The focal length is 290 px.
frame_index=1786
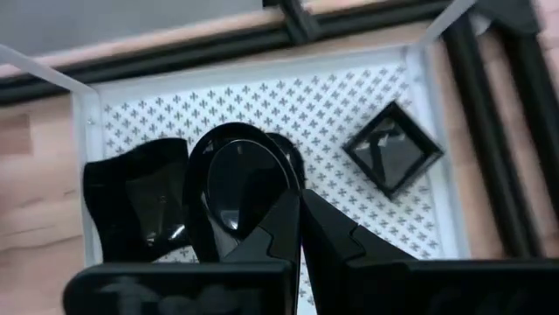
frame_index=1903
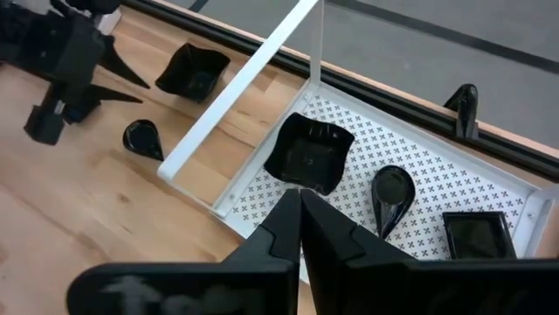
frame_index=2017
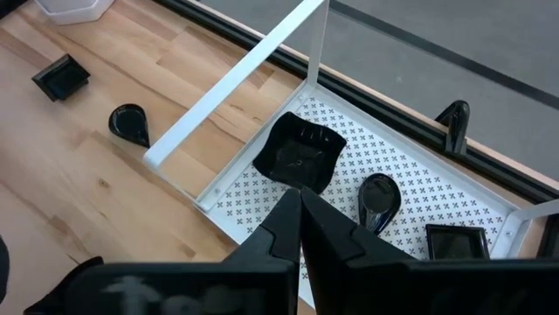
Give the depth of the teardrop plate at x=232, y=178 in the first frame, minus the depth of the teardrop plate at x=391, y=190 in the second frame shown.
-7.8 inches
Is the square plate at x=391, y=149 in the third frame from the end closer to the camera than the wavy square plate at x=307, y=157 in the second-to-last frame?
Yep
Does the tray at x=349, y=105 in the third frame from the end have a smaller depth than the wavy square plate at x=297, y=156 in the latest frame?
Yep
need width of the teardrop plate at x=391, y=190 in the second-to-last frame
Approx. 1.8 inches
